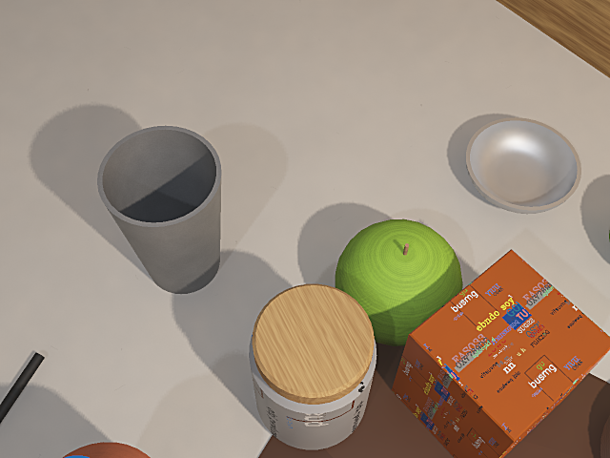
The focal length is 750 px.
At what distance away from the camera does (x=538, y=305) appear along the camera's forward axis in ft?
1.358

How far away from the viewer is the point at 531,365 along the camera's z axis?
1.299ft

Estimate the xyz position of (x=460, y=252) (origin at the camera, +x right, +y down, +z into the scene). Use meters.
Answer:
(0.112, 0.017, 0.540)

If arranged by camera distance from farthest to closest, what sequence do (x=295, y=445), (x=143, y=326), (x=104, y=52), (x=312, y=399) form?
(x=104, y=52) > (x=143, y=326) > (x=295, y=445) > (x=312, y=399)

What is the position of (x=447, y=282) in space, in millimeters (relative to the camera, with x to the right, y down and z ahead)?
(86, 33, 453)

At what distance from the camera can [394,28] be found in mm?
656

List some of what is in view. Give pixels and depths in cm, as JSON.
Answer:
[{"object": "box", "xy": [497, 360], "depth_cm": 39.7}, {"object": "jar", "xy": [312, 365], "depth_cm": 39.0}]

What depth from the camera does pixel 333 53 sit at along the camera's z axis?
2.099 ft

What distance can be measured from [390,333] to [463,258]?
0.363ft

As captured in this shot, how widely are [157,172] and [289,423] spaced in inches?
7.22

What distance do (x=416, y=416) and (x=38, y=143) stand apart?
0.356 meters

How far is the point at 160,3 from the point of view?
0.671 m

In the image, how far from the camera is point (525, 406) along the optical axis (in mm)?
384

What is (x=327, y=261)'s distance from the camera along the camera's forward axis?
21.08 inches

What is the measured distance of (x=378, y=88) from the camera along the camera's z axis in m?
0.620

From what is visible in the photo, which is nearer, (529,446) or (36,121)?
(529,446)

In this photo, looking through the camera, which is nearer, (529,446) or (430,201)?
(529,446)

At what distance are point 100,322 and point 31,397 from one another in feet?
0.212
